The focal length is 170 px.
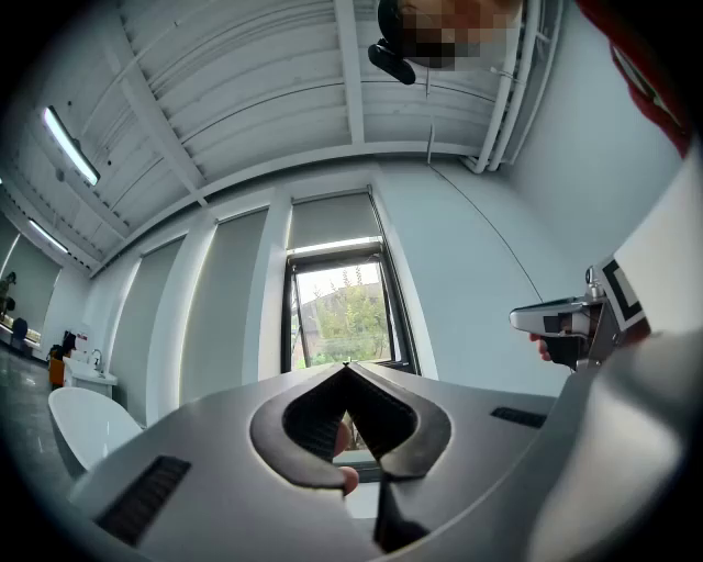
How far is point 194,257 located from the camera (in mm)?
1173

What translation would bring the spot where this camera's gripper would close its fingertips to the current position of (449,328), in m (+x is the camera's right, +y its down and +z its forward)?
(0.426, 0.146, 0.526)

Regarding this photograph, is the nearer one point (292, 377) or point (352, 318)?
point (292, 377)

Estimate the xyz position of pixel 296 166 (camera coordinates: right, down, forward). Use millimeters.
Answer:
(-517, -1147, 1401)

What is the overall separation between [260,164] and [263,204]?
1.260ft

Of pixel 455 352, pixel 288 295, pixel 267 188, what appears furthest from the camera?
pixel 267 188

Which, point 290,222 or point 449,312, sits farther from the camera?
point 290,222

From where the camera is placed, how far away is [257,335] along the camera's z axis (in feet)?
2.263

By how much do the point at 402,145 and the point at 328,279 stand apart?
1335mm

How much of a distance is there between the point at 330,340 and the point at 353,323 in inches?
8.71

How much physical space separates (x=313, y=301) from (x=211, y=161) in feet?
5.837

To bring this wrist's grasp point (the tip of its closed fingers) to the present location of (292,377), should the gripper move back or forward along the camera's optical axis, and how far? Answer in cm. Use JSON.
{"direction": "back", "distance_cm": 2.5}

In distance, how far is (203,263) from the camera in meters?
1.243

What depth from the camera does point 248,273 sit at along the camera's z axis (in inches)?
44.28

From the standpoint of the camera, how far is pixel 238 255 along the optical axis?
1226mm

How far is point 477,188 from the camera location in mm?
1117

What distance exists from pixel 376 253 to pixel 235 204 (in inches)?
56.87

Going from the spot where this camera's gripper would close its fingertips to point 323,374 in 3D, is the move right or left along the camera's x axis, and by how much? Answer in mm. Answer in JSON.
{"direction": "left", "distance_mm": 23}

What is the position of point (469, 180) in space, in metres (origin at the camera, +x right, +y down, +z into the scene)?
(1.104, -0.933, 1.179)

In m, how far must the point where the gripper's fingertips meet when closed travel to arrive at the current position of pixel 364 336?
1.150

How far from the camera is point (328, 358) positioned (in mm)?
1196

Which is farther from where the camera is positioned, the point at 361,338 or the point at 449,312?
the point at 361,338

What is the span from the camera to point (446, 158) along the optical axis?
1.393 metres

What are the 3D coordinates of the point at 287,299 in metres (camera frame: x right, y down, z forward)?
(-0.401, 0.109, 1.045)

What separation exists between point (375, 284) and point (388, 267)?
0.206 m

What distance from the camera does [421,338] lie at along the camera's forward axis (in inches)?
29.02

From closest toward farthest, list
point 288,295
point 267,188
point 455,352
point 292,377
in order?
point 292,377 → point 455,352 → point 288,295 → point 267,188
